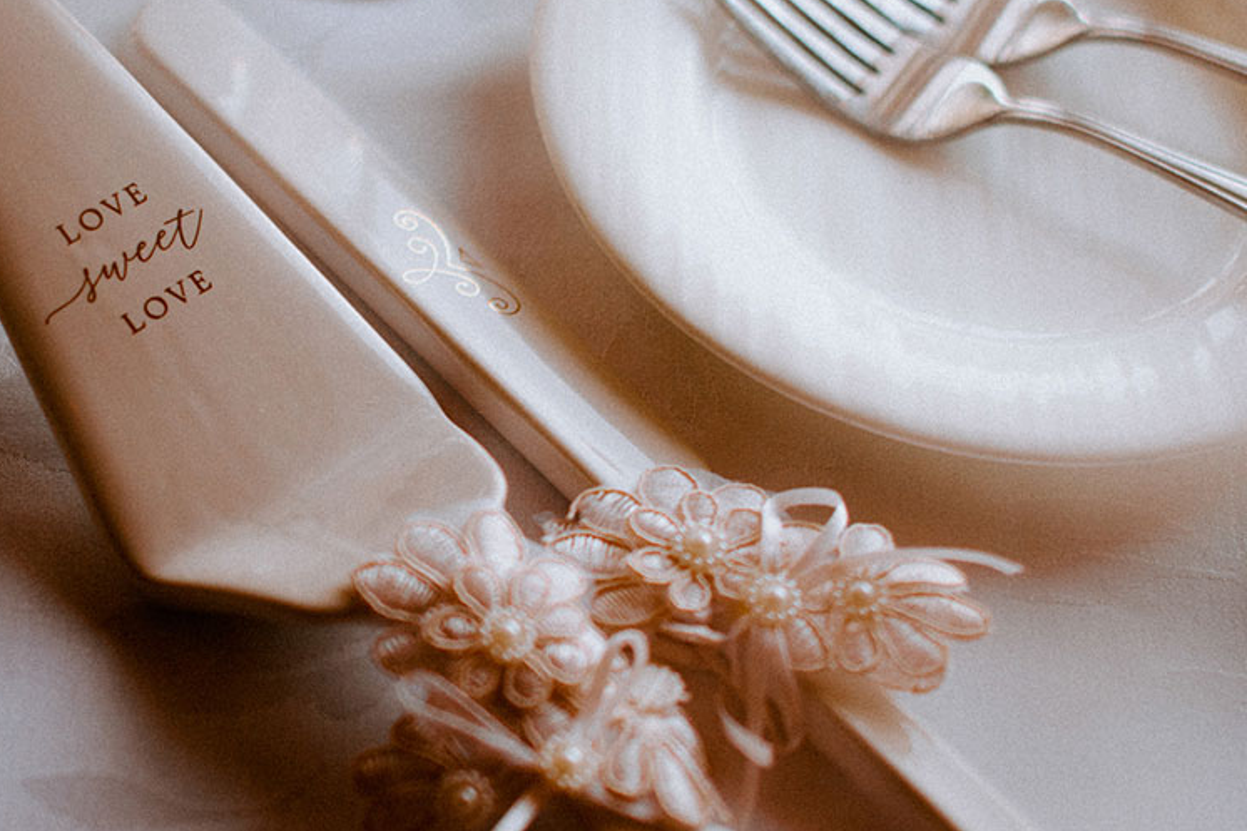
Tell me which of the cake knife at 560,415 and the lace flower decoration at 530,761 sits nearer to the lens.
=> lace flower decoration
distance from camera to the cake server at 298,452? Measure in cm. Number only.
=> 29.2
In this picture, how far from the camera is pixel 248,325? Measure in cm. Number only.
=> 30.1
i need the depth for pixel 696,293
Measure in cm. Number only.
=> 30.6
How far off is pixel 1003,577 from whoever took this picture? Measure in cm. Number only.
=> 30.5
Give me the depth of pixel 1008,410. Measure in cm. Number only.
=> 29.4
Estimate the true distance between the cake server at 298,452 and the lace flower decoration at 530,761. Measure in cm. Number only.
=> 6.2
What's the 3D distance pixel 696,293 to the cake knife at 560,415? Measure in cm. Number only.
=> 2.8
